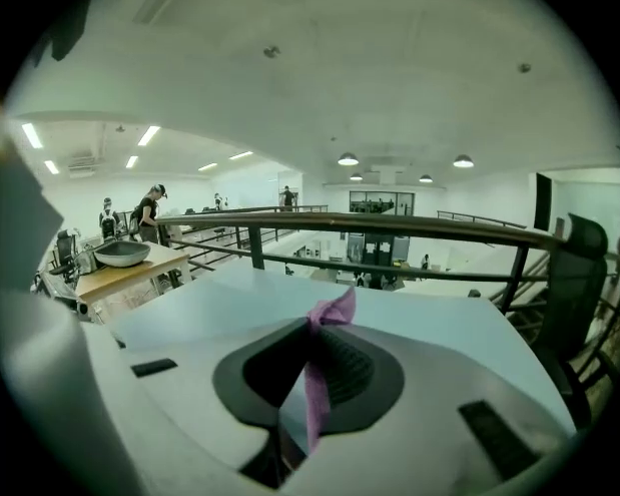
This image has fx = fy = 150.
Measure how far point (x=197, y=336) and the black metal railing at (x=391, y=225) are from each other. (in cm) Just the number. 74.4
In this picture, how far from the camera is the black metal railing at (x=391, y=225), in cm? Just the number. 55.8
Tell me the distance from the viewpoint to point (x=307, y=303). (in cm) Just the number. 49.4
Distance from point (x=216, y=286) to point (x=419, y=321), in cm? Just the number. 74.5
